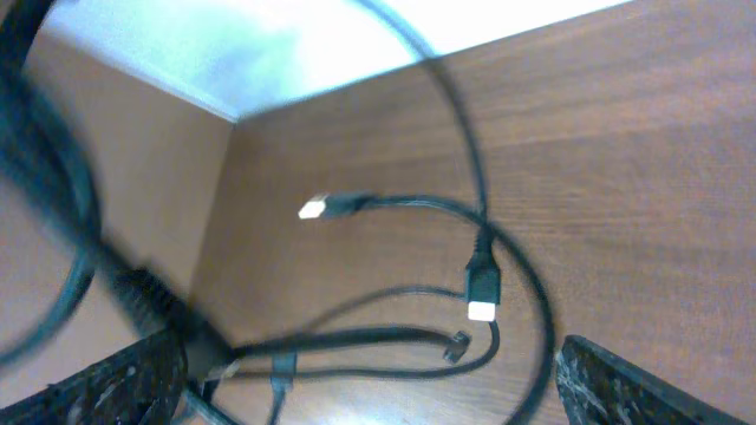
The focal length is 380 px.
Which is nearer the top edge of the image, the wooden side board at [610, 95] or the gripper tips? the wooden side board at [610, 95]
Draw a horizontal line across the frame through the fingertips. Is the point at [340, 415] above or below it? below
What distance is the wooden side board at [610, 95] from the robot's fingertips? 0.392 meters
